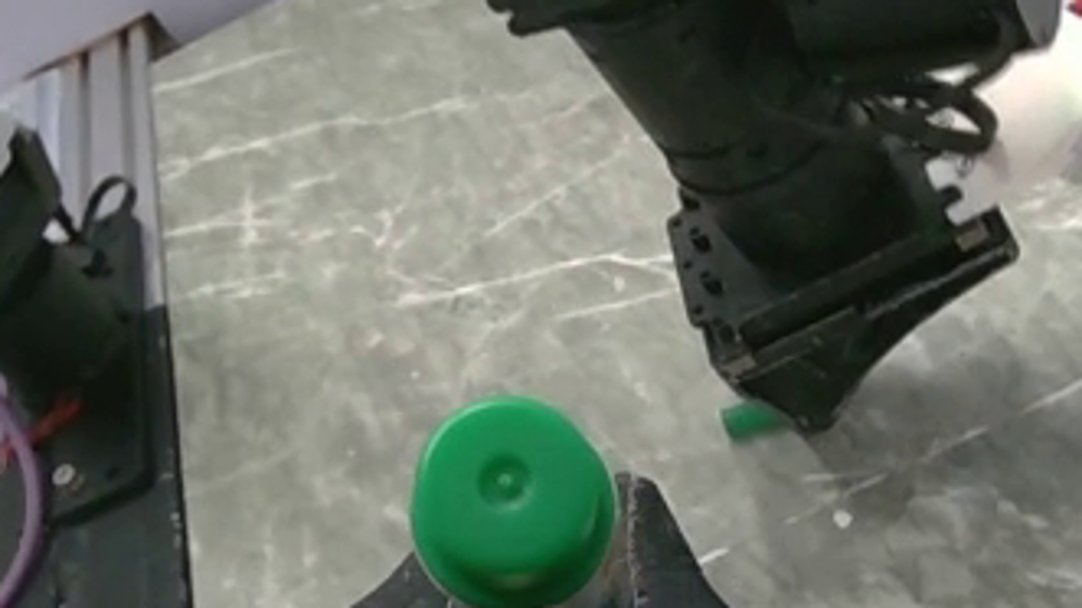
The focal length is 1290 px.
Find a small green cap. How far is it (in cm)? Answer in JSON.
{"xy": [508, 488], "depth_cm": 10.0}
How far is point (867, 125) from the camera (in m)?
0.367
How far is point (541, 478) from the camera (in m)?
0.100
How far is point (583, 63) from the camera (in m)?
0.664
